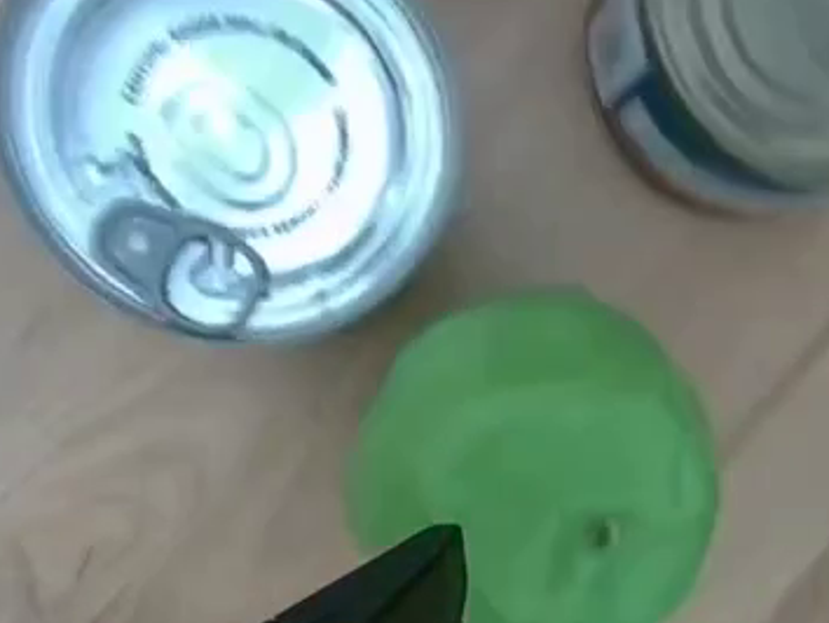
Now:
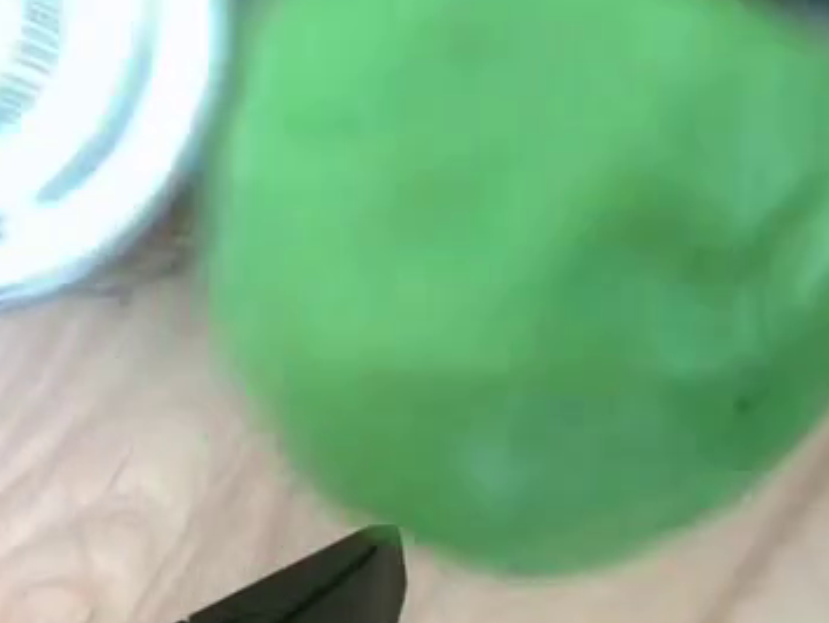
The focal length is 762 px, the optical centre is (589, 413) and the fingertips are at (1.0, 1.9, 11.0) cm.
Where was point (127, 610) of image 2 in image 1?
[165, 536]
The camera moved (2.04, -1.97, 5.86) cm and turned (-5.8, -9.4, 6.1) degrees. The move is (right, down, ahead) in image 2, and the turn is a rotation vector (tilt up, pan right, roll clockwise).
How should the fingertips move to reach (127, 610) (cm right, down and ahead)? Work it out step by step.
Same point in image 1: (165, 536)
Lens distortion: small
With the camera's turn undone = (165, 536) rotated by (5.8, 9.4, -6.1) degrees = (330, 486)
Disparity in x = 330 − 127 = 203 px
Pixels from centre = 330 − 589 = -259 px
Depth = (focal length × move right − pixels from centre × move ahead) ÷ disparity = (762 × 2.04 − (-259) × 5.86) ÷ 203 = (1554.48 − (-1517.74)) ÷ 203 = 3072.22 ÷ 203 = 15.1 cm
Right of the camera = (x − centre x) × depth ÷ focal length = (127 − 589) × 15.1 ÷ 762 = -9.2 cm
Down from the camera = (y − centre y) × depth ÷ focal length = (610 − 413) × 15.1 ÷ 762 = 3.9 cm
From the fingertips = (right, down, depth) − fingertips = (-9.2, 3.9, 15.1) − (1.0, 1.9, 11.0) = (-10.2, 2.0, 4.1) cm
Is that point where the fingertips would close? no
